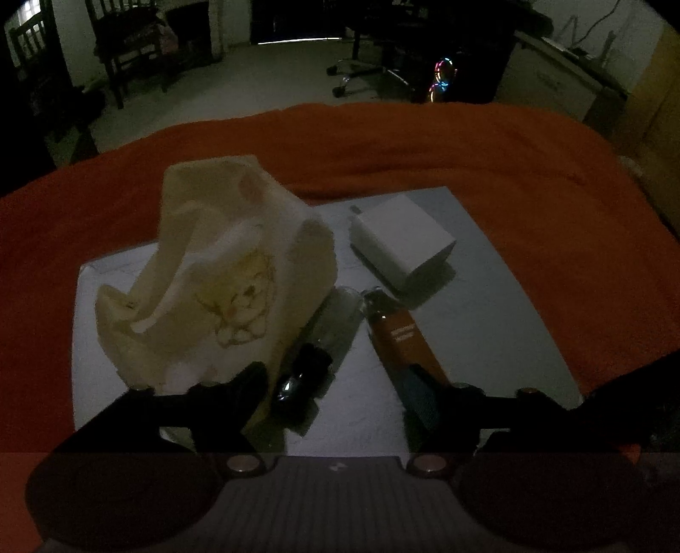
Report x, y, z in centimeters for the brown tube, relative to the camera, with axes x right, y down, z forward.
(3.6, 2.4, 17.7)

